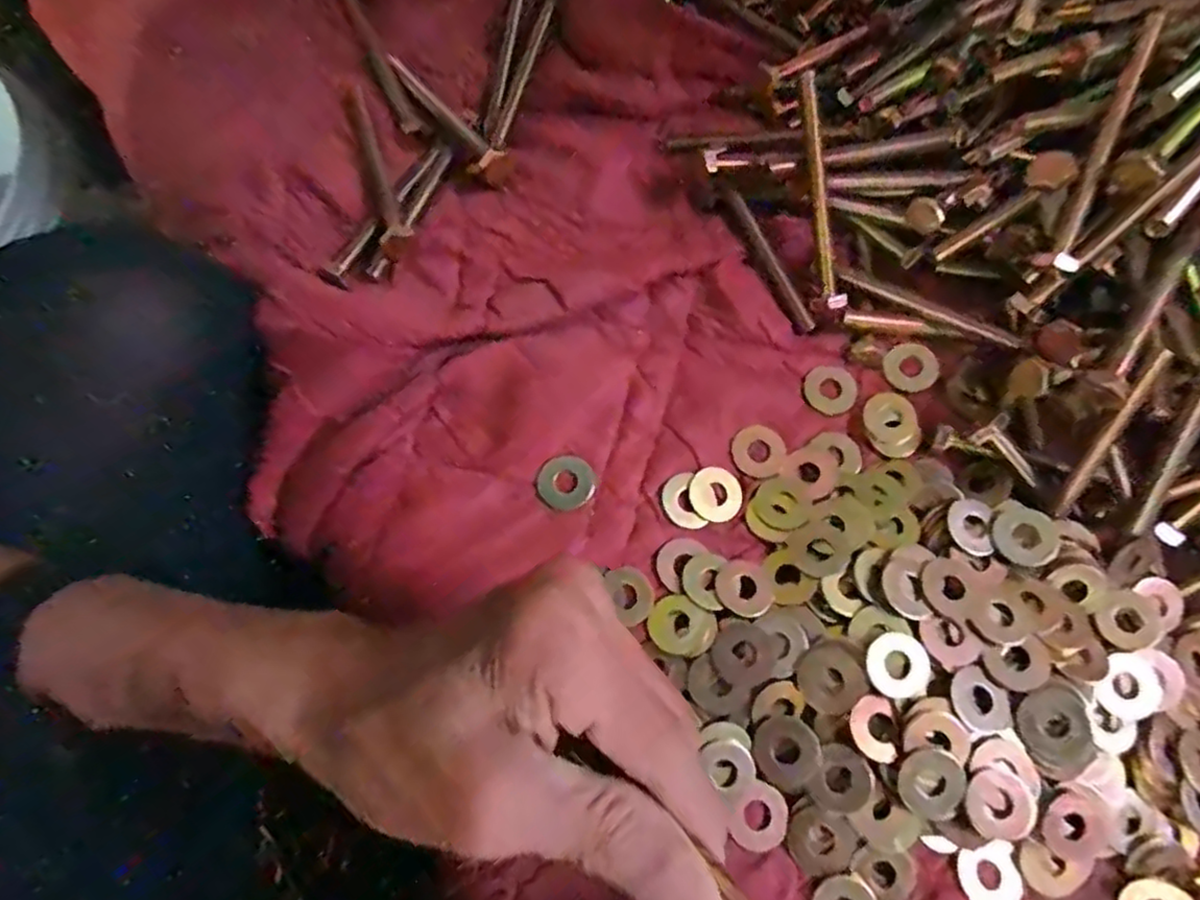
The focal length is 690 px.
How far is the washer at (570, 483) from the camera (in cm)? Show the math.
Edges: (533, 482), (598, 482)
Real size ≈ 2.9 cm
Size in the image = 598 - 533 = 65 px
Depth = focal length * real size / size in the image = 690 * 2.9 / 65 = 30.8 cm
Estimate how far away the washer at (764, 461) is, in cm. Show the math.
Edges: (730, 451), (787, 451)
Real size ≈ 2.6 cm
Size in the image = 787 - 730 = 57 px
Depth = focal length * real size / size in the image = 690 * 2.6 / 57 = 31.5 cm
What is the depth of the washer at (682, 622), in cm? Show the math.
Edges: (646, 624), (717, 624)
Real size ≈ 2.9 cm
Size in the image = 717 - 646 = 71 px
Depth = focal length * real size / size in the image = 690 * 2.9 / 71 = 28.2 cm
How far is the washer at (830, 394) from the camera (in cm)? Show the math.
Edges: (802, 391), (858, 391)
Real size ≈ 2.6 cm
Size in the image = 858 - 802 = 56 px
Depth = focal length * real size / size in the image = 690 * 2.6 / 56 = 32.0 cm
